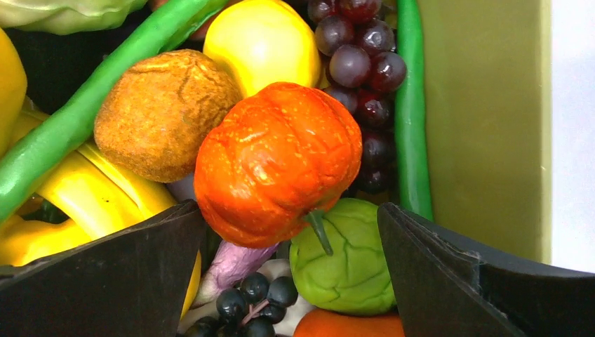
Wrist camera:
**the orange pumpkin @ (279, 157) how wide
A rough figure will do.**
About 58 mm

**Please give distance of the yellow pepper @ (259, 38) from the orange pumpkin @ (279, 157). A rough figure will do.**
About 80 mm

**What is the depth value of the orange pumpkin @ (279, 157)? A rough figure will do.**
About 100 mm

